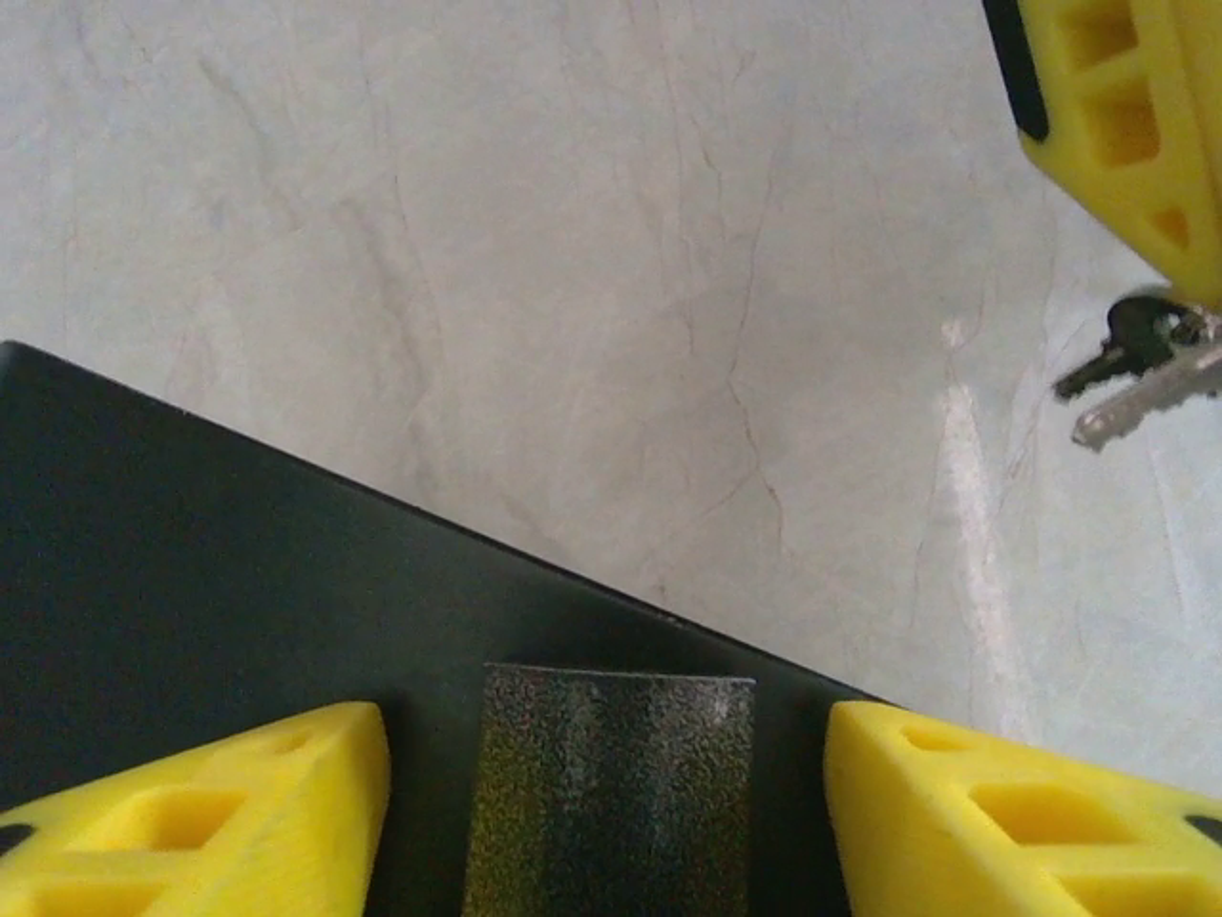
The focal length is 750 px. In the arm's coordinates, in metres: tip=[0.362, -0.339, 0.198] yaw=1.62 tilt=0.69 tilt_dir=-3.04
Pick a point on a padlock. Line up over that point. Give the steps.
Padlock: pixel (611, 784)
Where the gripper would land: (606, 744)
Gap right in the image: about 0.001 m
Gap up in the image: about -0.002 m
Image right, in the arm's axes = (cos(yaw), sin(yaw)) = (cos(1.62), sin(1.62)) = (-0.049, 0.999)
Image up, in the arm's axes = (-sin(yaw), cos(yaw)) = (-0.999, -0.049)
Move = gap right * image right + gap up * image up = 0.001 * (-0.049, 0.999) + (-0.002) * (-0.999, -0.049) = (0.002, 0.001) m
Target = tip + move = (0.362, -0.339) + (0.002, 0.001) = (0.364, -0.338) m
Distance to move = sqrt(0.002^2 + 0.001^2) = 0.002 m
Lined up before the move (within 0.02 m)? 0.002 < 0.02, so yes
